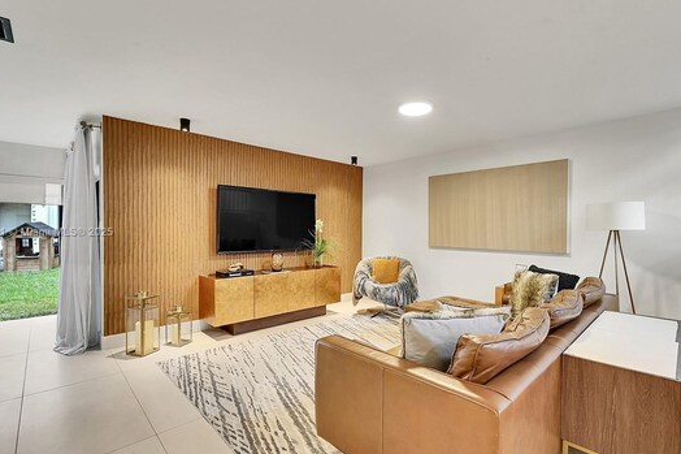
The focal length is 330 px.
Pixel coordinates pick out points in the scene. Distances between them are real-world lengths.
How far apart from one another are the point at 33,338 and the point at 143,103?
306 cm

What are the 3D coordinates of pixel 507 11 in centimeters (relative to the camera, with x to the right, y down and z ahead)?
(88, -112, 170)

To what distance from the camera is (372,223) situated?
5.96 meters

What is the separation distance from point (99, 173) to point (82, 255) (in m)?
0.89

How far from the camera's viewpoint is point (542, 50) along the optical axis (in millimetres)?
2057

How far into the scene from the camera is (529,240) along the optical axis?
3856 millimetres

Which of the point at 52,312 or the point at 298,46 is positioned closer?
the point at 298,46

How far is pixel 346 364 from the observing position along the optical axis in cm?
168

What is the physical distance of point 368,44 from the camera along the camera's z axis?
6.82 ft

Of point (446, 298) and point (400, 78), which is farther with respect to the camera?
point (446, 298)

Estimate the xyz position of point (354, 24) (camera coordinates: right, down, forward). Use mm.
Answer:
(86, -1126, 1876)

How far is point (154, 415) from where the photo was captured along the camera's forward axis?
93.2 inches

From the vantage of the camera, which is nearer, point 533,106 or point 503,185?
point 533,106

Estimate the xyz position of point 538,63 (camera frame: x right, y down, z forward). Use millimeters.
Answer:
(1367, -1121, 2216)

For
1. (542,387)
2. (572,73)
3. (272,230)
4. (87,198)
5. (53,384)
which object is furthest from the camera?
(272,230)

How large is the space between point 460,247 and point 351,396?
11.2ft

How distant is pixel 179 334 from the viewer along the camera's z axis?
3771 mm

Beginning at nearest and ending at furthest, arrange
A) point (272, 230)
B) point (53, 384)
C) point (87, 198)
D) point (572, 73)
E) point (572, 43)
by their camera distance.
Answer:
point (572, 43)
point (572, 73)
point (53, 384)
point (87, 198)
point (272, 230)

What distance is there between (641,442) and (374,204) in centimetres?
480

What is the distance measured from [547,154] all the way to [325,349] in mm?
3533

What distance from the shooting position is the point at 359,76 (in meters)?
2.50

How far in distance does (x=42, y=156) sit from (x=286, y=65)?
4.47m

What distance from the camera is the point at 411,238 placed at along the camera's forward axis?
17.4ft
